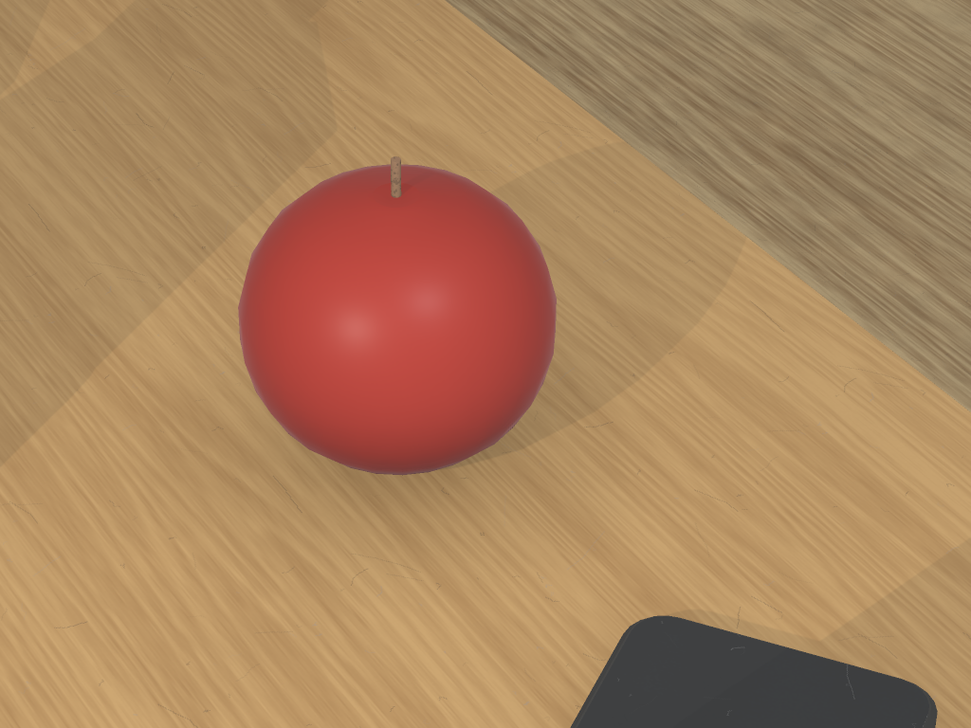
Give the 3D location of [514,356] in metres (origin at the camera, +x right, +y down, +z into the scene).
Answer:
(0.007, -0.002, 0.647)

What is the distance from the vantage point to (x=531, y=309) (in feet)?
2.13

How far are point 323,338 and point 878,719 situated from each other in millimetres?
158

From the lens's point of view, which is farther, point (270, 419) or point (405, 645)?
point (270, 419)

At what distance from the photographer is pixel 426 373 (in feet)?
2.09

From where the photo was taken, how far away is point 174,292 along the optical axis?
747 mm

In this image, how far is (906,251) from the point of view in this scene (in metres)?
2.46

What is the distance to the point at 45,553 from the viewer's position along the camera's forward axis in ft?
2.15

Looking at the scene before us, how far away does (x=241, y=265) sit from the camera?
0.76 m

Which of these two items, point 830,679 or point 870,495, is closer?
point 830,679

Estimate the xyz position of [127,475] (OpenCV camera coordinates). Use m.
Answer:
(-0.091, 0.028, 0.680)

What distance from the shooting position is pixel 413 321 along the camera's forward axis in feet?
2.08

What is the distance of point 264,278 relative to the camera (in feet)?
2.14

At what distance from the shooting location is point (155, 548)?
0.66m

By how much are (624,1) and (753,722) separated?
2305mm

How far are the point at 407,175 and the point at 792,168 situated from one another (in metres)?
1.95

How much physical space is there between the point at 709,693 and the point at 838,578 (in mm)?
61

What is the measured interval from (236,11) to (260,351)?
25.6 cm

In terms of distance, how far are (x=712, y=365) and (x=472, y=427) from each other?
0.316 ft

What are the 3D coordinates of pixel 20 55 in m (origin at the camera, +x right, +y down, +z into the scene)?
(-0.149, -0.099, 0.855)
